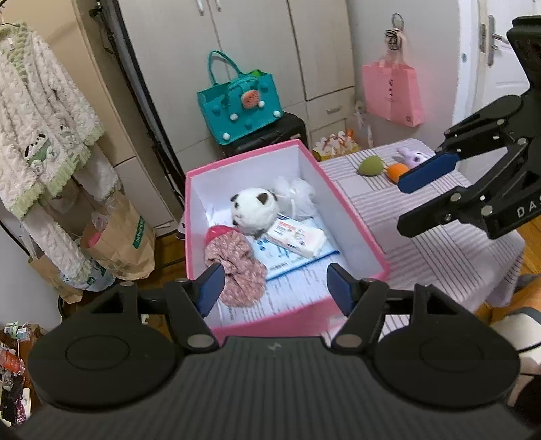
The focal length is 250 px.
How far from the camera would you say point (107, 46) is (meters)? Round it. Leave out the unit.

0.81

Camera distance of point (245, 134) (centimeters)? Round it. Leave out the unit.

97

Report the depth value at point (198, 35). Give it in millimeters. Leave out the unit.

793

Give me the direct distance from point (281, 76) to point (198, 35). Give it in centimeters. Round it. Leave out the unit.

43

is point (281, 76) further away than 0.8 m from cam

Yes.

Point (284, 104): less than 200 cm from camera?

Yes.

